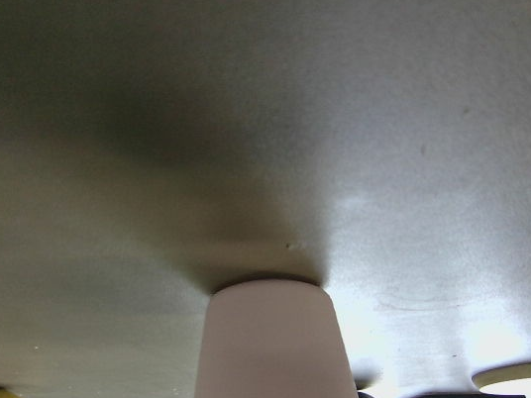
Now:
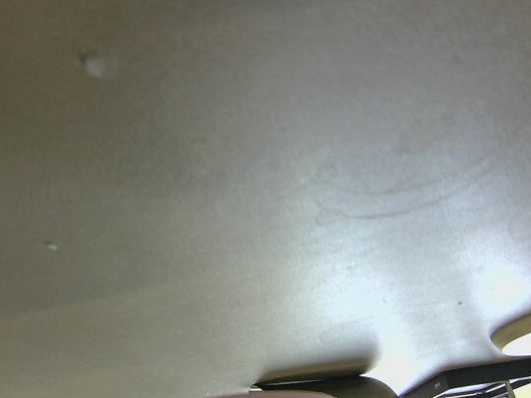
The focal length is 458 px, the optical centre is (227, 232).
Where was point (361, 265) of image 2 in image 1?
[391, 330]
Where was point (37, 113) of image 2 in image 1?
[248, 259]
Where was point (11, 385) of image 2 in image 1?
[92, 369]
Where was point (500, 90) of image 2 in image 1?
[508, 270]
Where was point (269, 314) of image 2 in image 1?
hidden
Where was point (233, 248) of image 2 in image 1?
hidden
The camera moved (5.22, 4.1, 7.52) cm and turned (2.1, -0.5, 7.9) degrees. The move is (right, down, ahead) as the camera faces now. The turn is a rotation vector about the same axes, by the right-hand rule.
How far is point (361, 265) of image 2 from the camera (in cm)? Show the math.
Same point in image 1: (391, 330)
Lens distortion: small
With the camera's turn undone = (391, 330) rotated by (-2.1, 0.5, -7.9) degrees = (410, 324)
Shift in y = 324 − 265 = 59 px
Pixels from centre = 324 − 232 = 92 px
Depth = (focal length × move down − pixels from centre × move ahead) / shift = (458 × 4.1 − 92 × 7.52) / 59 = (1877.8 − 691.84) / 59 = 1185.96 / 59 = 20.1 cm
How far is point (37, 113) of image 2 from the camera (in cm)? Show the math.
Same point in image 1: (248, 259)
Lens distortion: small
With the camera's turn undone = (248, 259) rotated by (-2.1, 0.5, -7.9) degrees = (257, 272)
Shift in x = 257 − 37 = 220 px
Pixels from centre = 257 − 227 = 30 px
Depth = (focal length × move right − pixels from centre × move ahead) / shift = (458 × 5.22 − 30 × 7.52) / 220 = (2390.76 − 225.6) / 220 = 2165.16 / 220 = 9.8 cm
